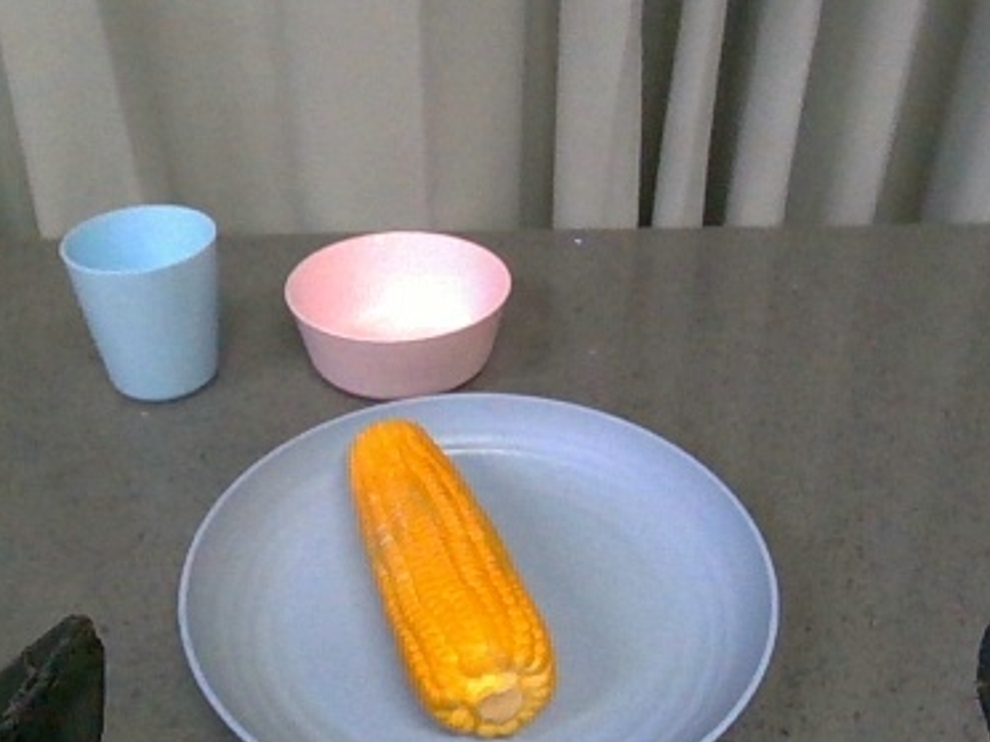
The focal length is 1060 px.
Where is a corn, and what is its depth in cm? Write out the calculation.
Pixel: (469, 631)
Endpoints: (383, 608), (504, 548)
Apparent span = sqrt((504 - 383)^2 + (608 - 548)^2) = 135 px
Physical span ≈ 4.9 cm
Distance from the camera = focal length * physical span / apparent span = 1060 * 4.9 / 135 = 38.5 cm
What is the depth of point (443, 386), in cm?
55.0
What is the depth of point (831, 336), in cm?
60.4
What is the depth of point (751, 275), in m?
0.668
